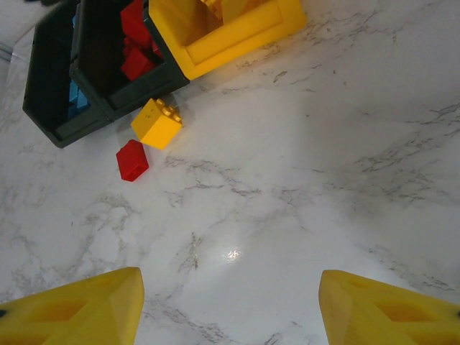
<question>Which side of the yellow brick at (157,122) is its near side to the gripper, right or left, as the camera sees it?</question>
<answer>right</answer>
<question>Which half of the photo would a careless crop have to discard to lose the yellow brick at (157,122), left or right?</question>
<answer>left</answer>
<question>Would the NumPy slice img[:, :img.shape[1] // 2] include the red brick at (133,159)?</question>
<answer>yes</answer>
